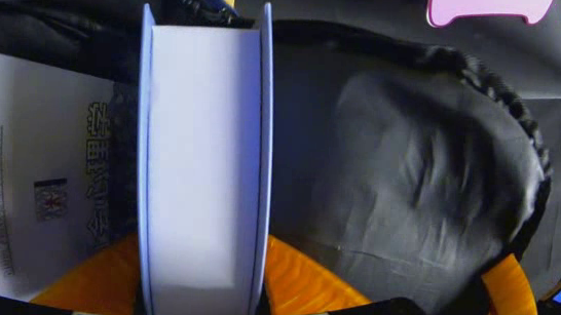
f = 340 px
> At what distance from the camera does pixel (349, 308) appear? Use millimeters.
about 88mm
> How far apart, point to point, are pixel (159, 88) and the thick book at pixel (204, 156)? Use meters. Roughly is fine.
about 0.03m
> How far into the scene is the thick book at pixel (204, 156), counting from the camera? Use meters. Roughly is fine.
about 0.10m
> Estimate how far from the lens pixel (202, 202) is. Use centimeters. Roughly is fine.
about 10cm
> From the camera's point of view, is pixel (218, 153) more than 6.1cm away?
yes
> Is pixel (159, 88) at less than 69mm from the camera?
no
